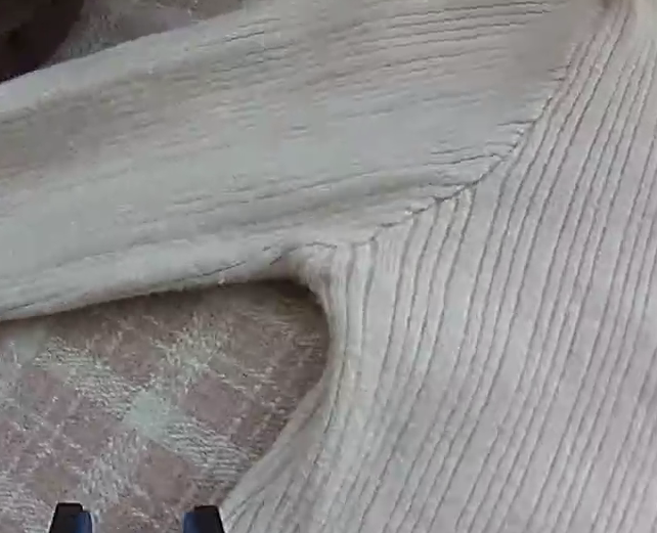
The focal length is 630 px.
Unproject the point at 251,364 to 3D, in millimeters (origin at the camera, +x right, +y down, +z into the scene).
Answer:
(-24, 31, 194)

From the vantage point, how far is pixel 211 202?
7.98 inches

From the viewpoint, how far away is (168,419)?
7.38 inches

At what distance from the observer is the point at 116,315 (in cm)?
20.1

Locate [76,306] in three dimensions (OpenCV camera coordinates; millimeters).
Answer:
(-84, 13, 198)

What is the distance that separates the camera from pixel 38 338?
0.653ft

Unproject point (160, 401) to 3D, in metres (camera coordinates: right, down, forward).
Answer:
(-0.053, 0.042, 0.190)

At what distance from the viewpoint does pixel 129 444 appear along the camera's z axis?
18.4 centimetres

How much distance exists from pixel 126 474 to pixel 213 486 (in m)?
0.028

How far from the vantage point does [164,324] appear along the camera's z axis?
0.200 meters

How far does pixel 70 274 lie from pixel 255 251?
0.063 meters

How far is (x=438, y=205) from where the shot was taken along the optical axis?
0.671 ft

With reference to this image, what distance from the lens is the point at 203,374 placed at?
193mm

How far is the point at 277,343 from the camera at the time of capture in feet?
0.646
